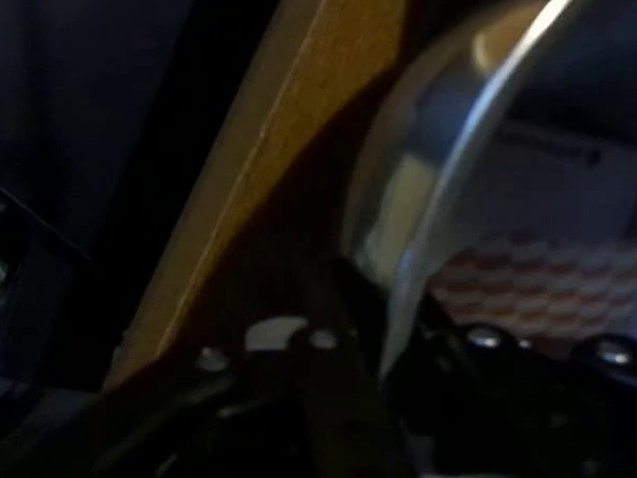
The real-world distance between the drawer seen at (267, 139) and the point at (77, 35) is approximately 105 mm.
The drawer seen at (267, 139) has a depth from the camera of 181 mm.
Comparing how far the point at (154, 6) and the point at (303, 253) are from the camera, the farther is the point at (154, 6).
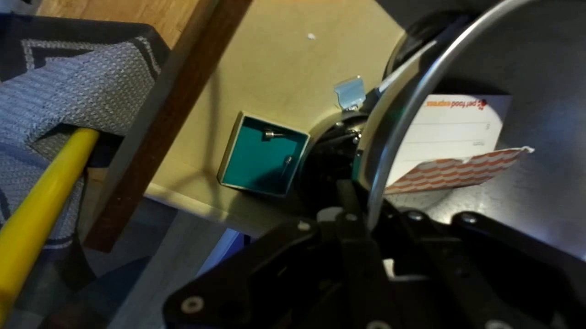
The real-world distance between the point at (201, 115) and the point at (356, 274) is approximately 252 mm.
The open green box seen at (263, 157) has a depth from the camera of 337 mm.
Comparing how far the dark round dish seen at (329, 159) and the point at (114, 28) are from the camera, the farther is the point at (114, 28).
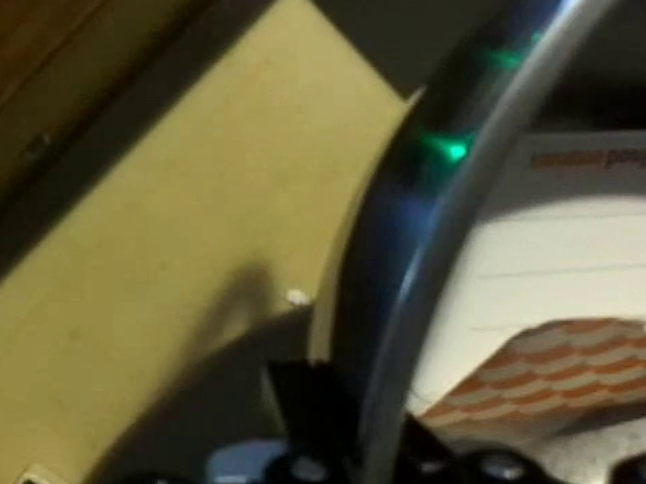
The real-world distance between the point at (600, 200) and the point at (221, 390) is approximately 134 mm.
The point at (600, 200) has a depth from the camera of 210 mm.
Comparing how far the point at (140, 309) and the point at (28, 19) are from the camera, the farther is the point at (140, 309).
